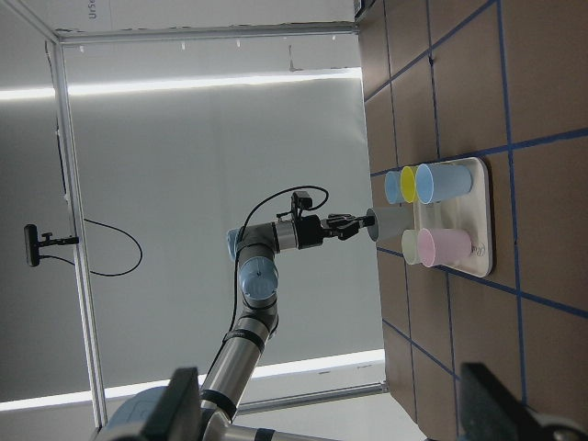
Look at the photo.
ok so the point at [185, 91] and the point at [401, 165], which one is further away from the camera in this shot The point at [185, 91].
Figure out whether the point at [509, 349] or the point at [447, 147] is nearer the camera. The point at [509, 349].
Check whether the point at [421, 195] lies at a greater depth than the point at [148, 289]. No.
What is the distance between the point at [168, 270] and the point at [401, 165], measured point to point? 183.4 cm.
